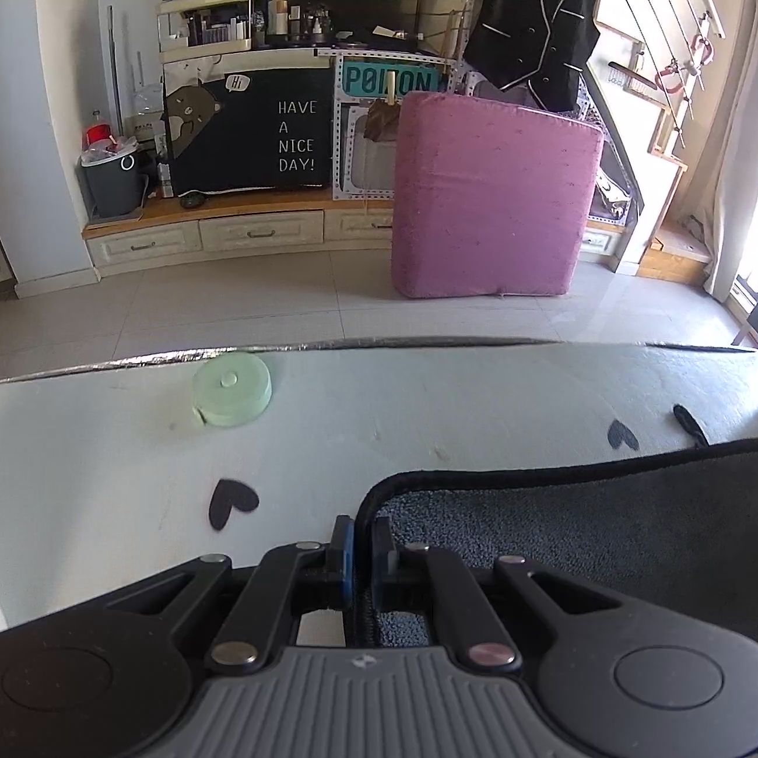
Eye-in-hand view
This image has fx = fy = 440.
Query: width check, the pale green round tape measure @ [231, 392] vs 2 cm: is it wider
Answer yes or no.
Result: Yes
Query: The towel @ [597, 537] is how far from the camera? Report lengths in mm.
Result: 207 mm
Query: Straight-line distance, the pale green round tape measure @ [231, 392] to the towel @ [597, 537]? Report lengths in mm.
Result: 225 mm
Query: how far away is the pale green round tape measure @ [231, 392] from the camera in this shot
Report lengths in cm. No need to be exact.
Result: 25 cm
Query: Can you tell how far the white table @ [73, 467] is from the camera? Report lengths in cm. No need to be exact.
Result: 22 cm
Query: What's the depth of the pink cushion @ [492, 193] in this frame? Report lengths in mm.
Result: 1245 mm
